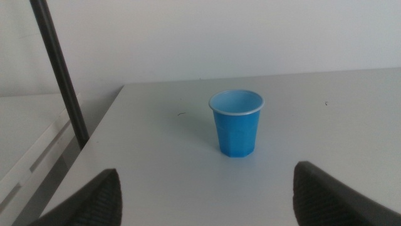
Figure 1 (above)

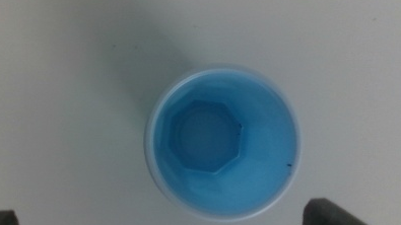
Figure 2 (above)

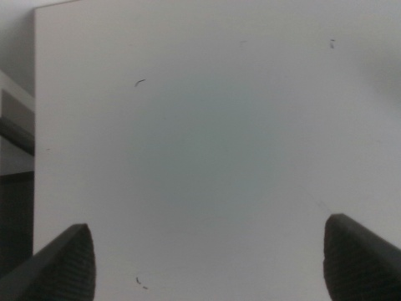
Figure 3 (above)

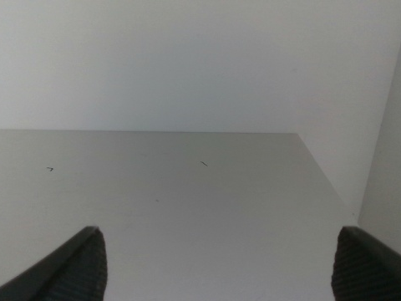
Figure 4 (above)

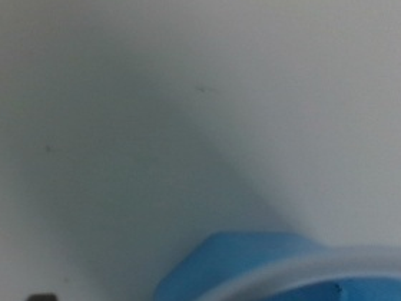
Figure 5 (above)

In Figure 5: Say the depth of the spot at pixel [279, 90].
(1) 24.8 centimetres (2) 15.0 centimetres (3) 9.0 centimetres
(2)

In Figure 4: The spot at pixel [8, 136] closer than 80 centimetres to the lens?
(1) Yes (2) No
(1)

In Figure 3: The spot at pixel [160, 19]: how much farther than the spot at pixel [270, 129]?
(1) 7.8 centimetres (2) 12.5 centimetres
(1)

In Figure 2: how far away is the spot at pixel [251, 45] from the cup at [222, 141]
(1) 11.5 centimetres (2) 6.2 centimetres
(2)

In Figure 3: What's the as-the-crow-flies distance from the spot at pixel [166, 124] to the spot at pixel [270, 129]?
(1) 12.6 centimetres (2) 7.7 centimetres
(1)

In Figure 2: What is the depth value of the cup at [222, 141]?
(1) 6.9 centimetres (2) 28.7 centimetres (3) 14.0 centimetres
(2)

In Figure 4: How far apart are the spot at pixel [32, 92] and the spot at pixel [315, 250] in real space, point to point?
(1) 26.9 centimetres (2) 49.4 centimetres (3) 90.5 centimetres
(2)

